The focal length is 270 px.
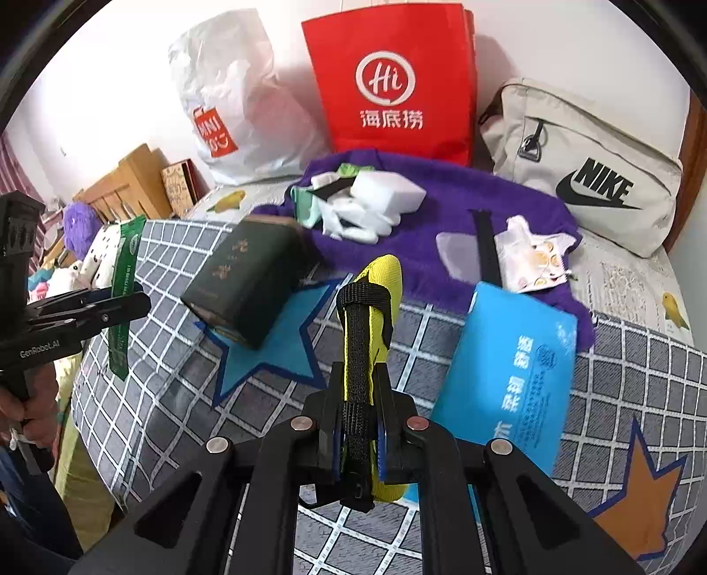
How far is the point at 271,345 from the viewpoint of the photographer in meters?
0.246

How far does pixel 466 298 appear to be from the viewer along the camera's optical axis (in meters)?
0.213

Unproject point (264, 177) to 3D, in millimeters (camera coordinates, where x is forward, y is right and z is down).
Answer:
(419, -165, -216)

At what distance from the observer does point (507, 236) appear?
265 mm

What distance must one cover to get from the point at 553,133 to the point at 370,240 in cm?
28.8

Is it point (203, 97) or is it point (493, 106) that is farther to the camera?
point (493, 106)

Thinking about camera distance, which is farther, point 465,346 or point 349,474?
point 465,346

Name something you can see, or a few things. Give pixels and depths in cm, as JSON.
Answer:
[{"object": "dark green box", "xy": [248, 279], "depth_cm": 21.8}, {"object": "checked blanket", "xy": [177, 398], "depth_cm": 21.9}, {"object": "purple fluffy cloth", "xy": [446, 199], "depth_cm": 33.2}, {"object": "red bag", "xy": [393, 80], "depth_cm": 27.6}, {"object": "printed pouch", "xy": [535, 257], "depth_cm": 23.2}, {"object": "white bag", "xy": [239, 102], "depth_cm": 28.9}]

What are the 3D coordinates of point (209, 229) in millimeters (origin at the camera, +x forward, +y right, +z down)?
(351, -223, -106)

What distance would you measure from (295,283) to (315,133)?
0.300m

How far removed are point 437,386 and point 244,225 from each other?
245 millimetres

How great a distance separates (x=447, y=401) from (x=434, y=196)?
0.926ft

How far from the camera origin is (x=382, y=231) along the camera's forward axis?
11.57 inches

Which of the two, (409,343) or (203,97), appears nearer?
(409,343)

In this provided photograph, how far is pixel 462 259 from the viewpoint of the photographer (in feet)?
0.860

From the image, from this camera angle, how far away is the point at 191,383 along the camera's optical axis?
229mm

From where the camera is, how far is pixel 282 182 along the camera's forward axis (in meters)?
0.433

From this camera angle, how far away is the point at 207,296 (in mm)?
212
